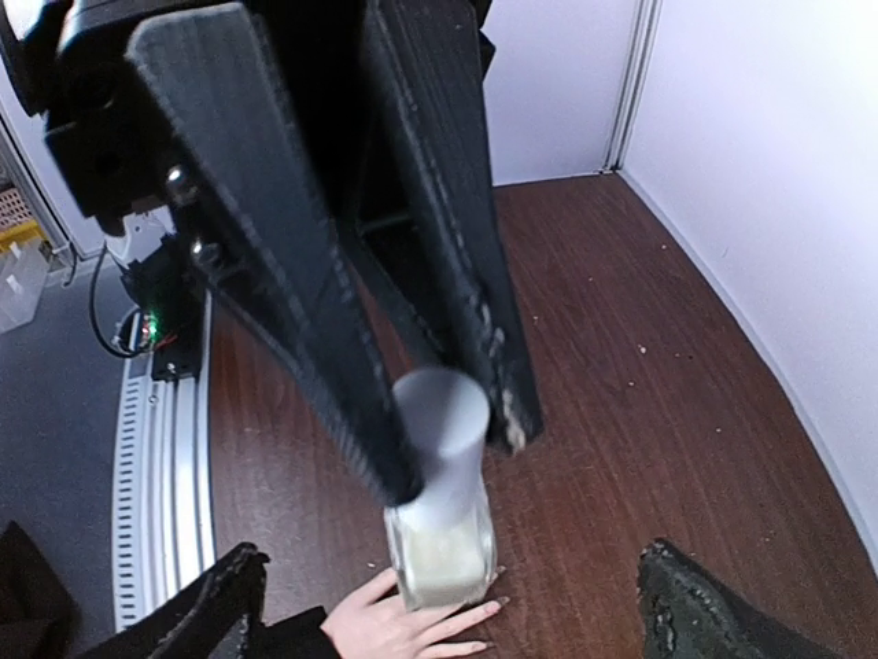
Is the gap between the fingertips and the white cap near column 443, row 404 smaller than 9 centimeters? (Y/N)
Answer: Y
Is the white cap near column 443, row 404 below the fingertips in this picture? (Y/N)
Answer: N.
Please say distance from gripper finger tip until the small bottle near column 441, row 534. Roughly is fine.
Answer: The small bottle near column 441, row 534 is 2 centimeters away.
